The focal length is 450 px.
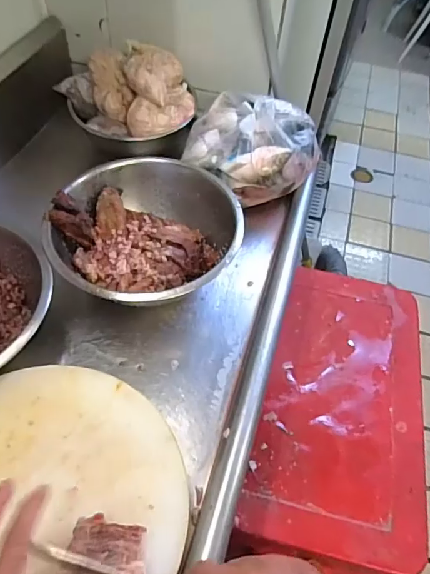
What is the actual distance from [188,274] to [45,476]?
0.400 metres

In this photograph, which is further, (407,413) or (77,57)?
(77,57)

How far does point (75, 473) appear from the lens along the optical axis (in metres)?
0.568

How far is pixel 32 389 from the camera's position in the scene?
2.038ft

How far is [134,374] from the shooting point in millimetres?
734

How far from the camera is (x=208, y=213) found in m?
0.854

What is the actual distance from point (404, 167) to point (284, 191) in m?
1.995

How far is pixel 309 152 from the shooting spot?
0.949 metres

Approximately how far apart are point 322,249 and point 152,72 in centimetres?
92.8

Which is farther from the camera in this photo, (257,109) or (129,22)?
(129,22)

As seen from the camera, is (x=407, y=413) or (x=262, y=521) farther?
(x=407, y=413)

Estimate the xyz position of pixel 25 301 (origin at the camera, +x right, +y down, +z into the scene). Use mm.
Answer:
(-324, 24, 768)

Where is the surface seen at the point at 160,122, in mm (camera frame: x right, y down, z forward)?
(-114, -347, 942)

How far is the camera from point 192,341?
791 mm

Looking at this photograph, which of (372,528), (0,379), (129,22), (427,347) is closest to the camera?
(0,379)

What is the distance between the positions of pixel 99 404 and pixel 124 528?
16.4 centimetres

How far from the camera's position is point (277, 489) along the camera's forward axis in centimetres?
90.5

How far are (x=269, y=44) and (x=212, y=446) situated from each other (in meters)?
0.846

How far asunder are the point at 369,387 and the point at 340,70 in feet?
5.213

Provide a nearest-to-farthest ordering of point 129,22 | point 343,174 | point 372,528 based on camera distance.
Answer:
point 372,528 < point 129,22 < point 343,174

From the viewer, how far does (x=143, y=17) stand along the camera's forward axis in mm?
1038

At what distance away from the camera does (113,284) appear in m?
0.779

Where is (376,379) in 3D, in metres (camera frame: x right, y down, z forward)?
(0.385, 0.220, 1.066)
